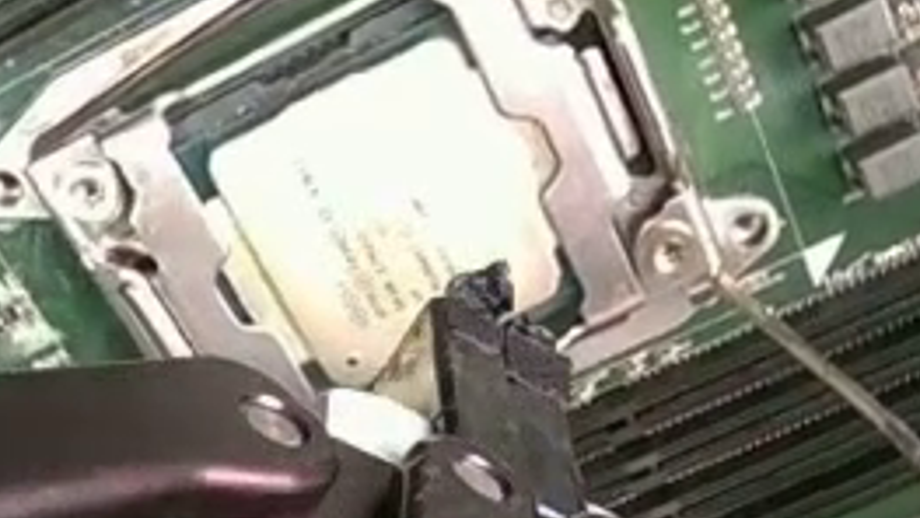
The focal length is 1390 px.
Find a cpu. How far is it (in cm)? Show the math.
Position in the image: (348, 222)
Edge pixels: (241, 284), (532, 147)
Size in pixels = √((532 - 241)² + (284 - 147)²) = 322 px
True size ≈ 4.6 cm
Distance = focal length × true size / size in pixels = 1390 × 4.6 / 322 = 19.9 cm
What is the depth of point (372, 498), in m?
0.12
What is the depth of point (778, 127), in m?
0.20
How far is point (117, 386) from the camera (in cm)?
10.7
